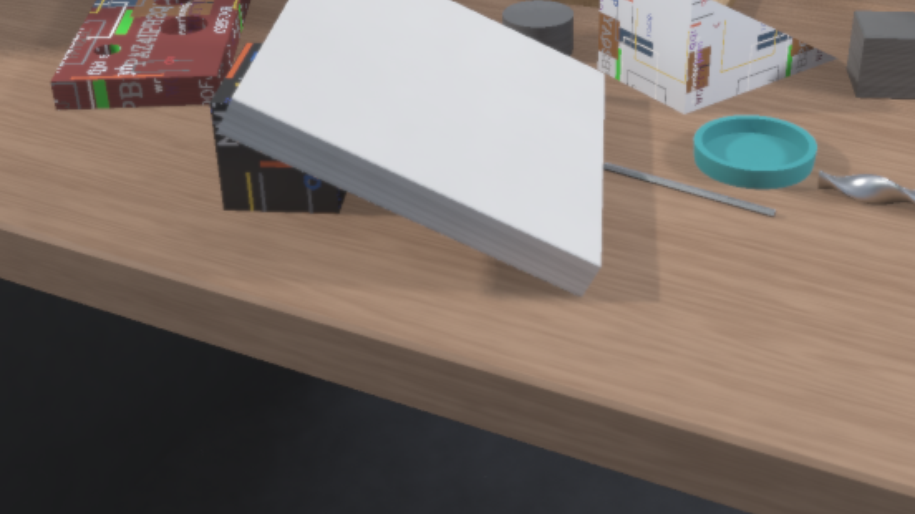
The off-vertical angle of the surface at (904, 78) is 0°.
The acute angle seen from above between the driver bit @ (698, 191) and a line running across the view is 34°.
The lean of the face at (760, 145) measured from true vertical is 90°.
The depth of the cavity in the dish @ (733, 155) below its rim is 7 mm.
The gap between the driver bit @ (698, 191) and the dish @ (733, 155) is 13 mm.
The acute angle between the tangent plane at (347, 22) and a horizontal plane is 26°.
